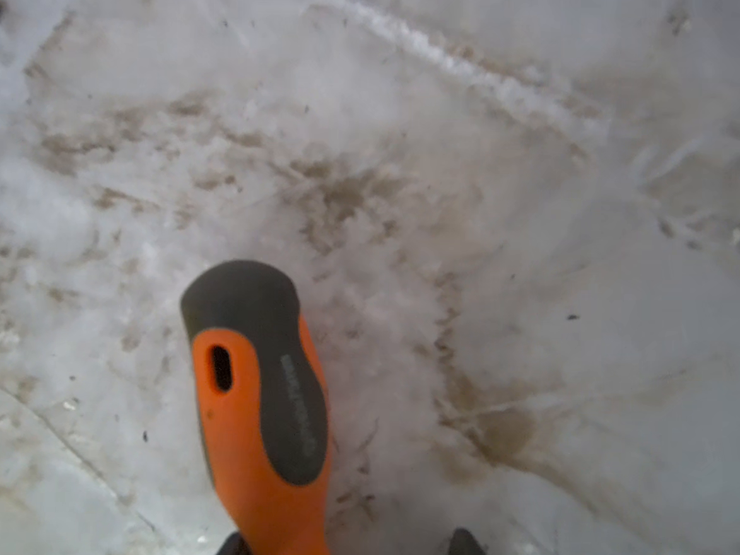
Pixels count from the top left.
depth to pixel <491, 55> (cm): 9.5
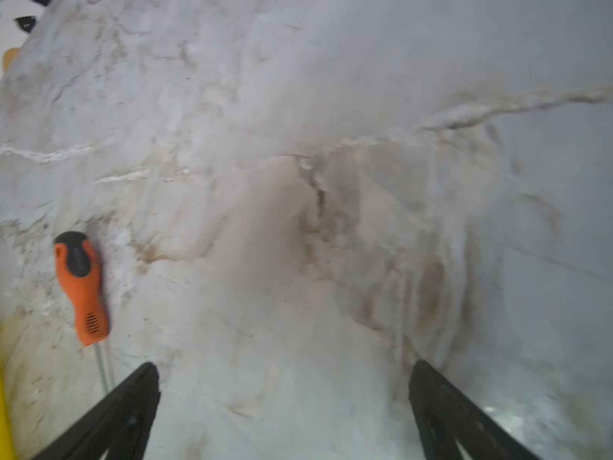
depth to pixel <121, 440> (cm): 7.3
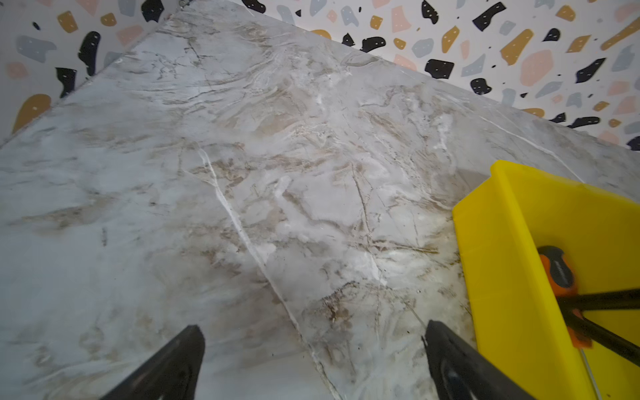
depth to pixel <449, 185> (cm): 30.5
